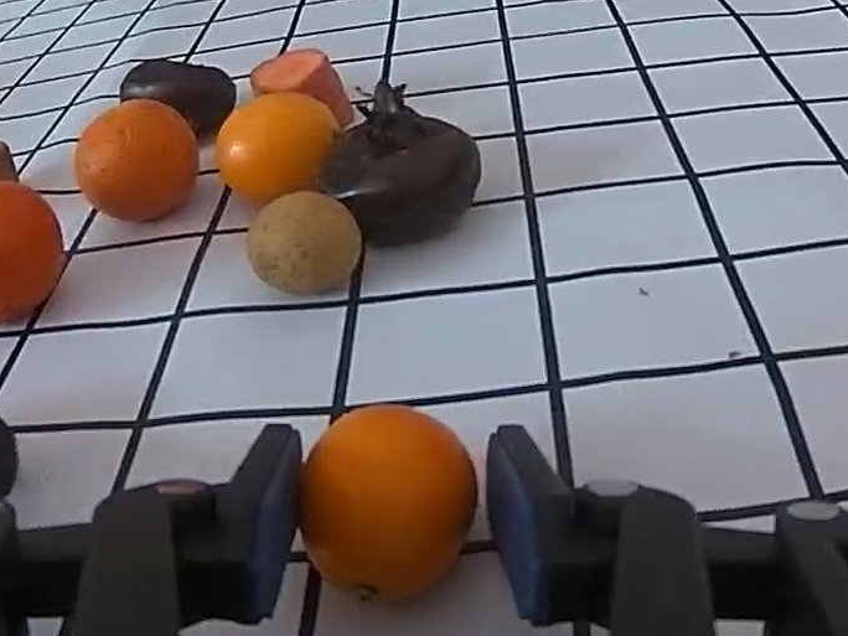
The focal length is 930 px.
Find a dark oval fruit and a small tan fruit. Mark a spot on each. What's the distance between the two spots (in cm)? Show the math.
Dark oval fruit: at (402, 172), depth: about 23.9 cm
Small tan fruit: at (305, 246), depth: about 22.3 cm
Offset across the image: about 3.0 cm
Depth offset = 23.9 - 22.3 = 1.6 cm
Total distance = sqrt(offset across the image^2 + depth offset^2) = sqrt(3.0^2 + 1.6^2) = 3.4 cm
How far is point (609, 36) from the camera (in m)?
0.346
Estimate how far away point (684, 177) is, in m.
0.253
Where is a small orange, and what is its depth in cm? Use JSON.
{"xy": [388, 480], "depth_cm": 12.8}
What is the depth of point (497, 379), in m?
0.198
